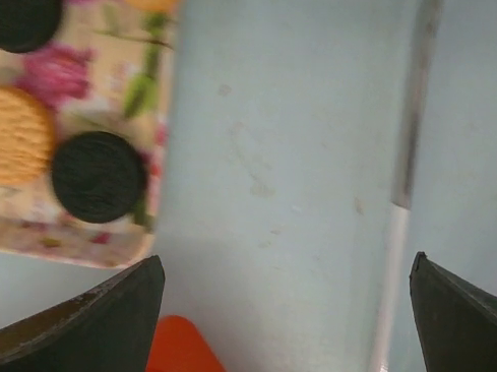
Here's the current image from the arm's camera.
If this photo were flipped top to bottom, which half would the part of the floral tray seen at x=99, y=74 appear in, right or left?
left
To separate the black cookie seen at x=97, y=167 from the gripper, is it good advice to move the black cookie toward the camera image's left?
yes
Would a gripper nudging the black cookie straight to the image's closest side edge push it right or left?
left
